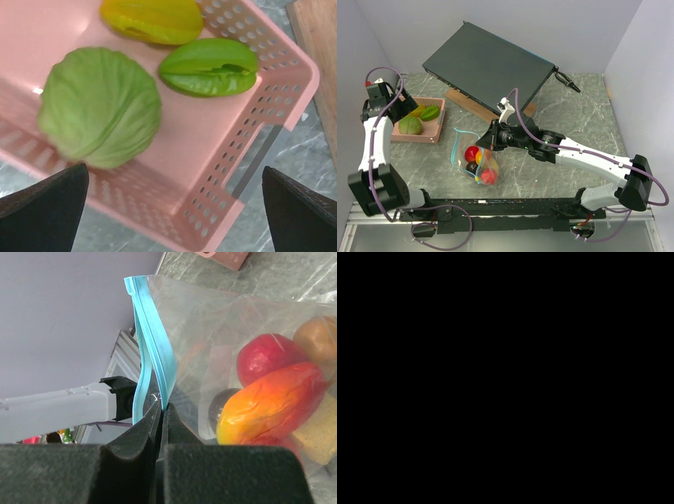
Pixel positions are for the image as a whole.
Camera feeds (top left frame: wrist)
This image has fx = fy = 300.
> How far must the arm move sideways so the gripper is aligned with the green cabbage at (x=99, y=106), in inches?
2.3 inches left
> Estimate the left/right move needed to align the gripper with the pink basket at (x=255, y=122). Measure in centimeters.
7.7 centimeters right
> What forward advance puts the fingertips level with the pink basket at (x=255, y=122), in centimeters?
about 13.3 centimeters
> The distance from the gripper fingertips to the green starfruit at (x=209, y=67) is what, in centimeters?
about 15.8 centimeters
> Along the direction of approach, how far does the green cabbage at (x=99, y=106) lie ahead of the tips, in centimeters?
about 7.5 centimeters
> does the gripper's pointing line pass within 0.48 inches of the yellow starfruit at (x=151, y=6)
no
